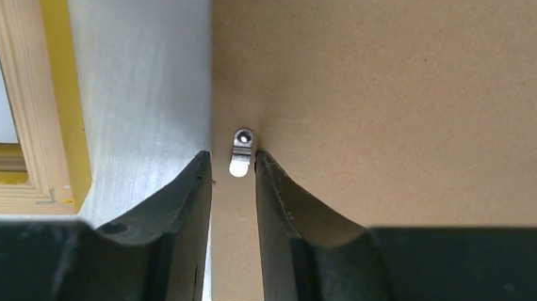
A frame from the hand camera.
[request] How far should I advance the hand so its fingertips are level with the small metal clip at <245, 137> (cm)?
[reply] approximately 0.6 cm
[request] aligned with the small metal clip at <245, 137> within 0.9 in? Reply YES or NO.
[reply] YES
